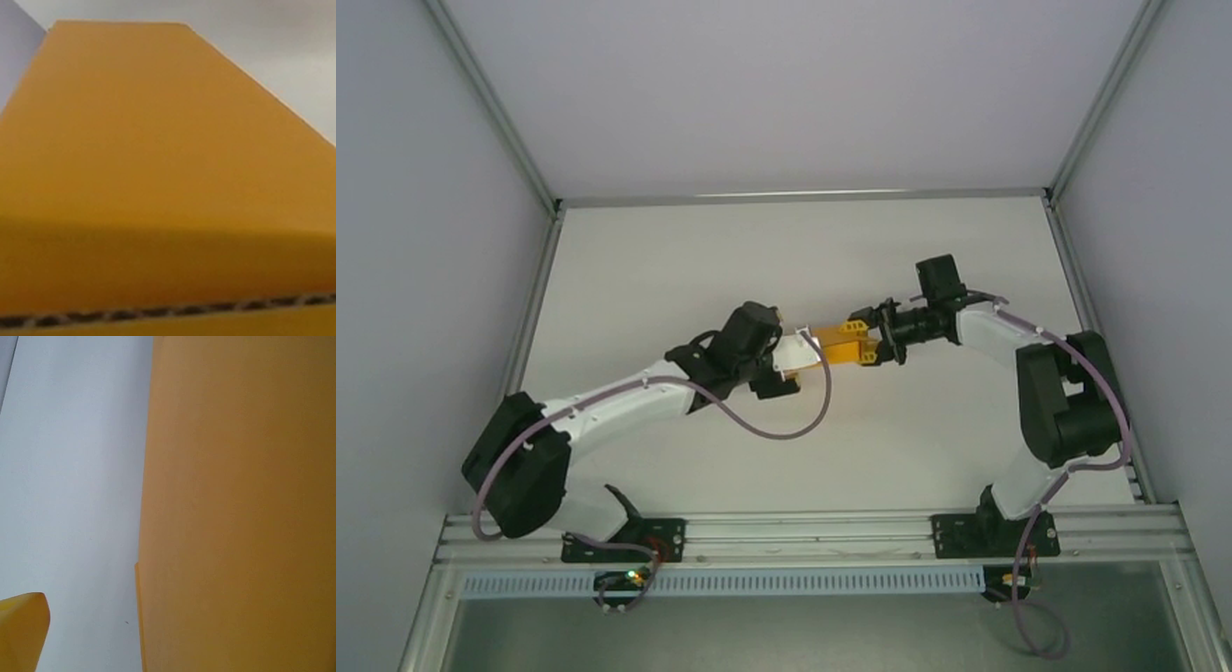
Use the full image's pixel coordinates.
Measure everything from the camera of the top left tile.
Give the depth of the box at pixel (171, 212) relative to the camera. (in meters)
Looks like 0.051 meters.
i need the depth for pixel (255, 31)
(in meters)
Pixel (255, 31) sits about 0.260 meters away.
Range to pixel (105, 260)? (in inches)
It's 1.9 inches away.
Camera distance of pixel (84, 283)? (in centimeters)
The camera is 4.8 centimeters from pixel (84, 283).
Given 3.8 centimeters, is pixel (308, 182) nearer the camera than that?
nope
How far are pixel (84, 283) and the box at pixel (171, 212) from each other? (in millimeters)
About 9 millimeters apart.
